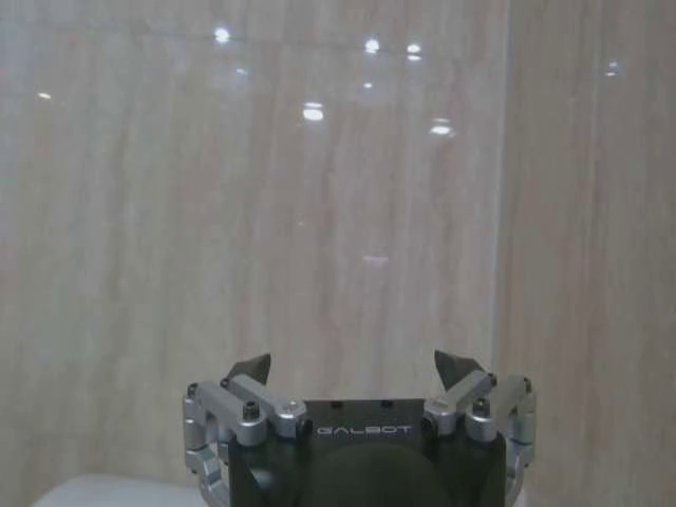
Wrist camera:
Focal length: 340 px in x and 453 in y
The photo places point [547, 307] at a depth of 456 mm.
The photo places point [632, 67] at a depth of 329 mm.
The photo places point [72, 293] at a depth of 678 mm.
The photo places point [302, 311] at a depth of 707 mm.
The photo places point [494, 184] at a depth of 693 mm.
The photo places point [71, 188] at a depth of 706 mm.
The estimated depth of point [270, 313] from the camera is 694 mm.
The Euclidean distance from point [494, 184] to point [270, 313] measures 498 mm.
